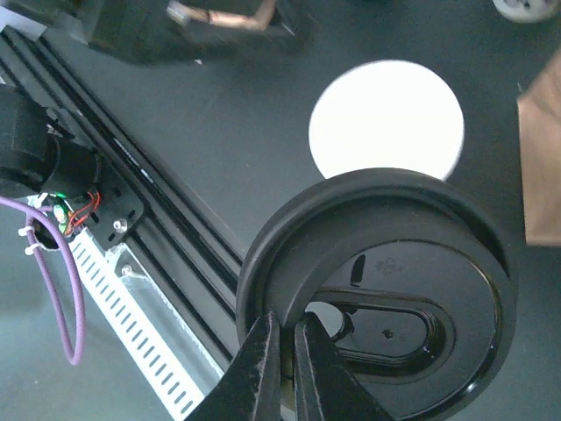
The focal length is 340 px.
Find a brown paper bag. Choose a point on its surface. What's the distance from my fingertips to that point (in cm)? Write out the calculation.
Where the fingertips would meet: at (286, 331), depth ≈ 9.6 cm
Brown paper bag: at (540, 103), depth ≈ 25.4 cm
Ahead = object depth - fingertip depth = 25.4 - 9.6 = 15.8 cm
Right of the fingertips ≈ 19.5 cm
Down from the fingertips ≈ -11.5 cm
Straight-line distance = √(ahead² + right² + down²) = √(15.8² + 19.5² + (-11.5)²) = 27.6 cm
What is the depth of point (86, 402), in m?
0.369
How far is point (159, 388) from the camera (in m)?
0.343
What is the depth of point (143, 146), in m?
0.397
